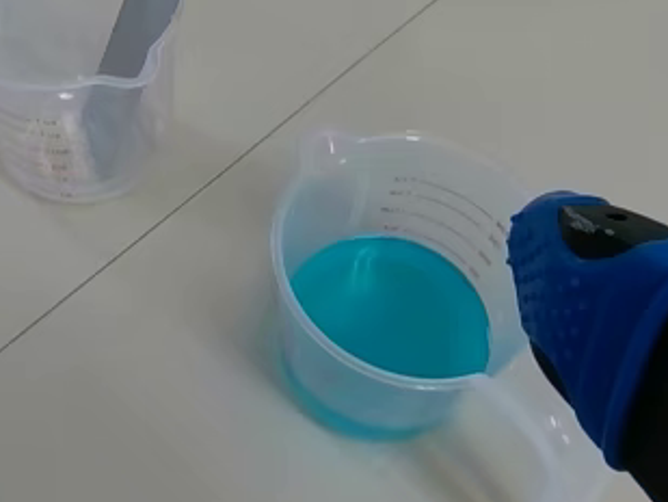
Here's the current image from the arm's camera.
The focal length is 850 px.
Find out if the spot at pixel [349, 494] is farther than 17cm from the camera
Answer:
yes
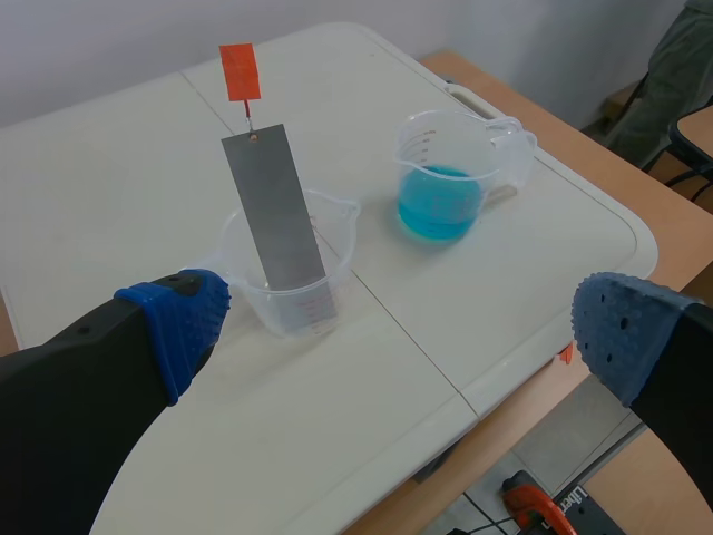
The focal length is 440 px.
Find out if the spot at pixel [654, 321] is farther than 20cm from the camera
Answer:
no
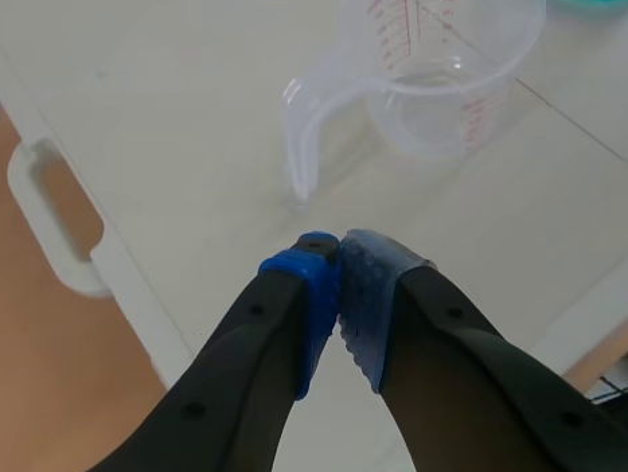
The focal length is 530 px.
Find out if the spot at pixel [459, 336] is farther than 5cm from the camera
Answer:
yes
